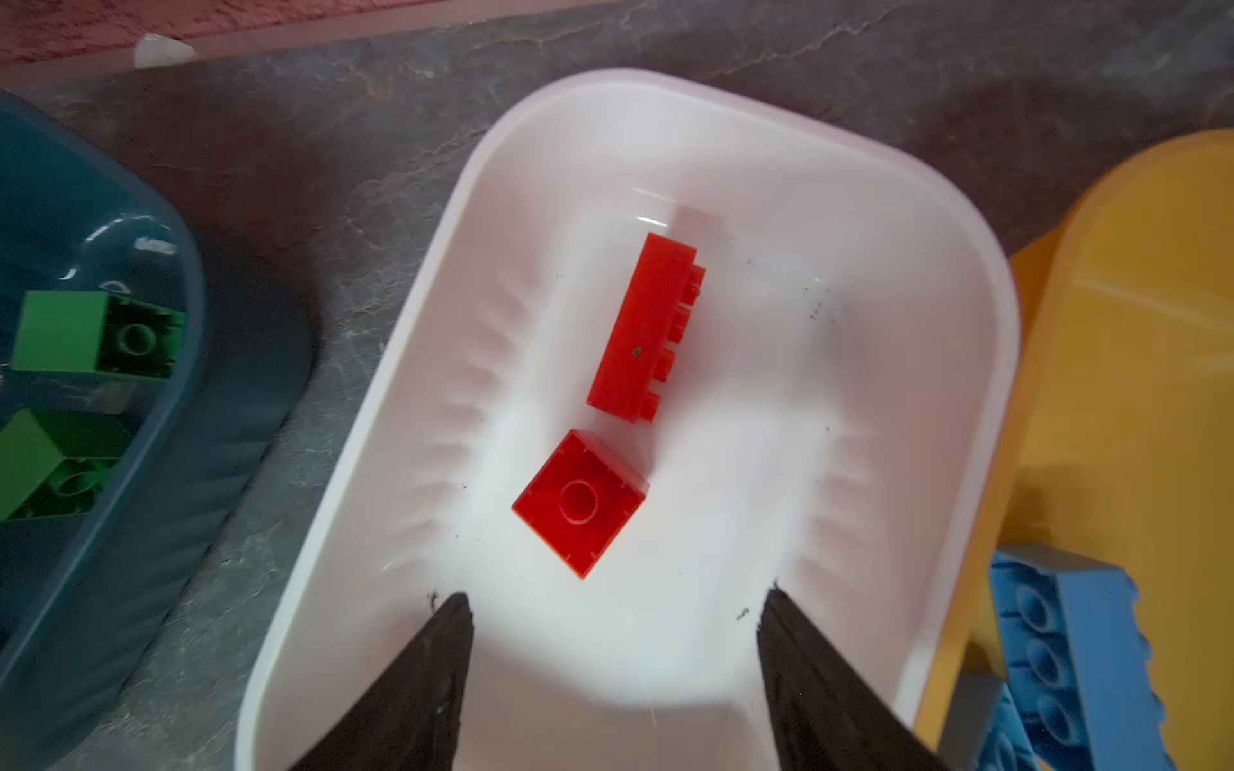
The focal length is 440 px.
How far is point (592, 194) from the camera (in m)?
0.171
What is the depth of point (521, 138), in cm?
13.8
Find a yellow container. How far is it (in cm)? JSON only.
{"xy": [1112, 472], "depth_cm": 16.3}
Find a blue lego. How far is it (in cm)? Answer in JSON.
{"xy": [1077, 651], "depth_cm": 13.1}
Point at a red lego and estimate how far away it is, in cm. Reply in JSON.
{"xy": [585, 493], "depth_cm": 14.1}
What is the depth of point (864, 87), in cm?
19.4
